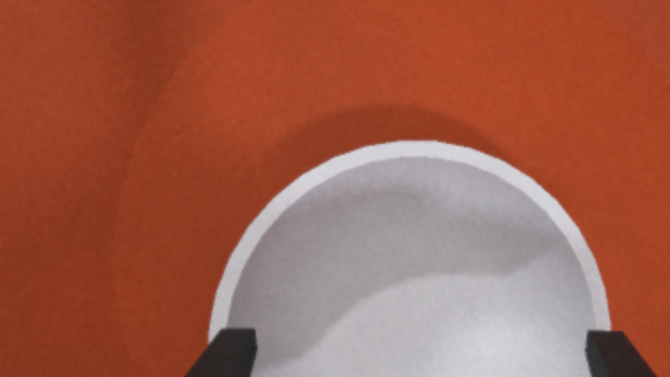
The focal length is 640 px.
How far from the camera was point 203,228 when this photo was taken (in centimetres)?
14.6

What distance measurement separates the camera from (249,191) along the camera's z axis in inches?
5.72

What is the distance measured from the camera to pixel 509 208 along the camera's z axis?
5.19 inches

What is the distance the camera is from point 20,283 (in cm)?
14.1

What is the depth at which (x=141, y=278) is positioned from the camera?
0.15 meters

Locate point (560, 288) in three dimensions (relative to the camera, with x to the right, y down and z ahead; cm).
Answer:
(4.7, 2.1, 13.3)

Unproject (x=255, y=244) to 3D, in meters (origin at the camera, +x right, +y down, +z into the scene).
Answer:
(-0.015, 0.010, 0.125)

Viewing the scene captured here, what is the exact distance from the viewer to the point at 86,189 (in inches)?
5.64

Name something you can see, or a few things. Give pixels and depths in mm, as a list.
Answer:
- plate (349,9): 143 mm
- bowl (414,313): 143 mm

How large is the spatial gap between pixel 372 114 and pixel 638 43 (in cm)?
6.5

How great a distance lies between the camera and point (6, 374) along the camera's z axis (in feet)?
0.46

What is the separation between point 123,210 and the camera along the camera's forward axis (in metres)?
0.15
